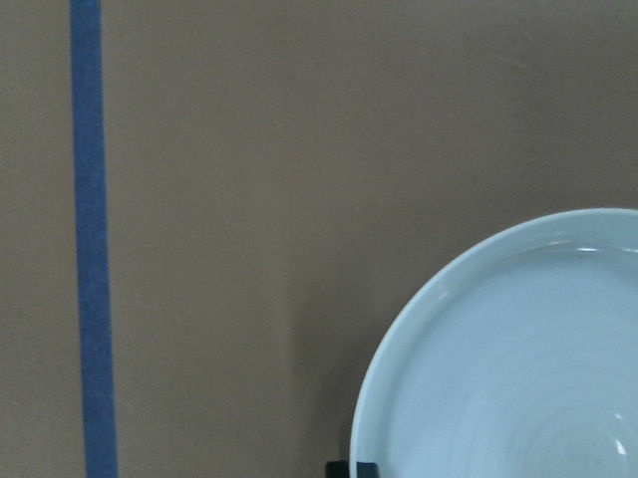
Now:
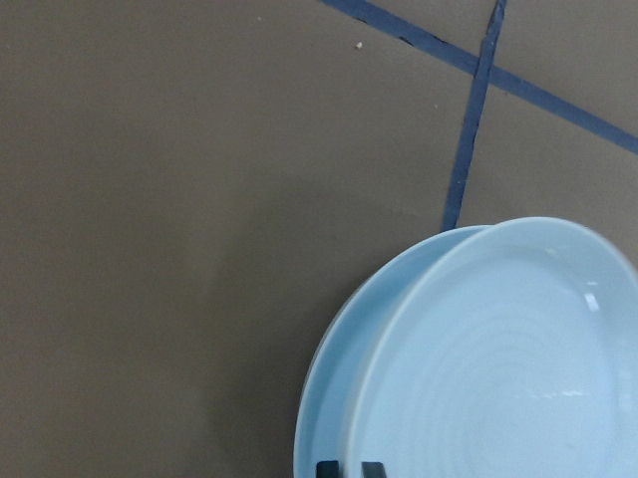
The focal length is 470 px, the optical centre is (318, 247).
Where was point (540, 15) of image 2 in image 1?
out of view
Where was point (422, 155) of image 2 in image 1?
out of view
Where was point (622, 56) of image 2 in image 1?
out of view
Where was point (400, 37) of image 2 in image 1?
out of view
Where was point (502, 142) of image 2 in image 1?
out of view
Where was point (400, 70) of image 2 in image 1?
out of view
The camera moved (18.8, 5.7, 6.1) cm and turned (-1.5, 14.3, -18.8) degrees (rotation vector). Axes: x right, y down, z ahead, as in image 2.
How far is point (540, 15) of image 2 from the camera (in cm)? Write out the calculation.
Match in image 1: out of view, so can't triangulate
Depth by eye ≈ 24.6 cm
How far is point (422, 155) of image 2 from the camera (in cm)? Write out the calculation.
Match in image 1: out of view, so can't triangulate
Depth by eye ≈ 22.2 cm
